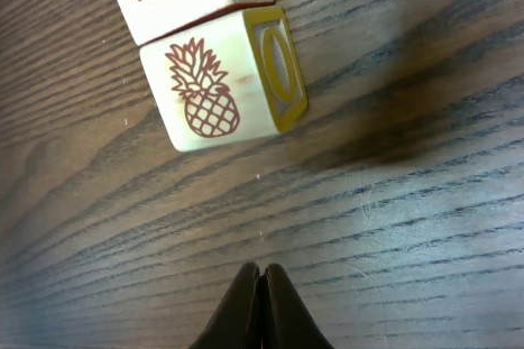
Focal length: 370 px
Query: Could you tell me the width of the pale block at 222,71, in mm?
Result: roughly 29 millimeters
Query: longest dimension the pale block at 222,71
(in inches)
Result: roughly 1.6 inches
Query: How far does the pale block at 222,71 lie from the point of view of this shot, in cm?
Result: roughly 8.6 centimeters
